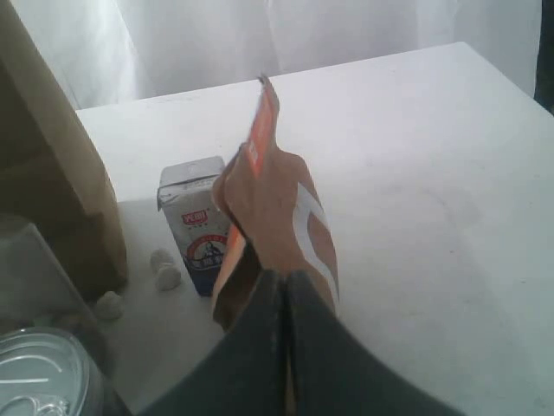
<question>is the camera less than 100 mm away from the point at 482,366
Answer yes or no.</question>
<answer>No.</answer>
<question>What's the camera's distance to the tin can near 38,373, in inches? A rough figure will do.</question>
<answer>7 in from the camera.</answer>
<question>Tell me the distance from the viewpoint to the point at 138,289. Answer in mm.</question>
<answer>Close to 370 mm.</answer>
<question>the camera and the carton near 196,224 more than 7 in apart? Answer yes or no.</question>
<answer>Yes.</answer>
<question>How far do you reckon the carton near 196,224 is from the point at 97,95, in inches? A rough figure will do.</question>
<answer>Around 25 in, point to point.</answer>
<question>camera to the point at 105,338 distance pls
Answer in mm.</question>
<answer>That's 330 mm.</answer>
